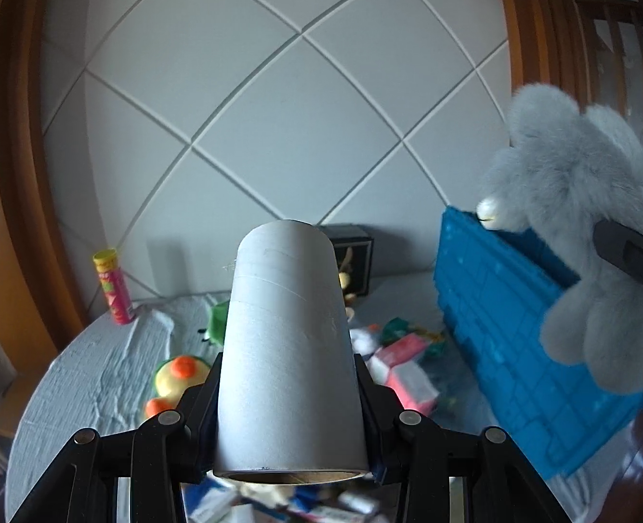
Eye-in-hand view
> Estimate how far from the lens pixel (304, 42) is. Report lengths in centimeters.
63 cm
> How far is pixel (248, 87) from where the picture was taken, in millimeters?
648 mm
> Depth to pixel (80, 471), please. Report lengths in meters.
0.04 m
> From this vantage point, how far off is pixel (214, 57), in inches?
23 in
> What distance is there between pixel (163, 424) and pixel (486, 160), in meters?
1.14 m
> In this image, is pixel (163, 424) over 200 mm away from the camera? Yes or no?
No
